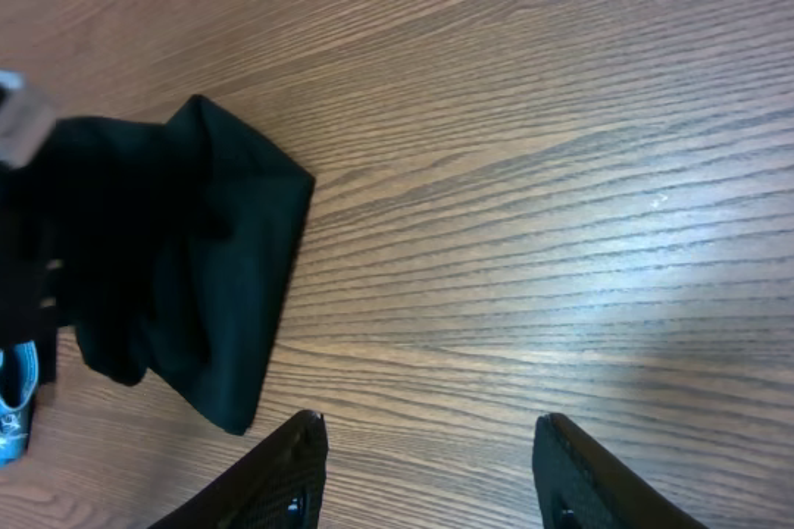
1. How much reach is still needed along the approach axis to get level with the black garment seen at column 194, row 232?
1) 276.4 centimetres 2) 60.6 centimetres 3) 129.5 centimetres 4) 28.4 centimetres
4
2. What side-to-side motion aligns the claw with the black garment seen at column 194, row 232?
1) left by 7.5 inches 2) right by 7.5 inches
1
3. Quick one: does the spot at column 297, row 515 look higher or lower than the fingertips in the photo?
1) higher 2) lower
2
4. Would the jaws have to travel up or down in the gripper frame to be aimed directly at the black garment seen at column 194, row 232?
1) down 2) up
1
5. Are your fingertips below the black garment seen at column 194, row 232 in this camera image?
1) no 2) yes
2
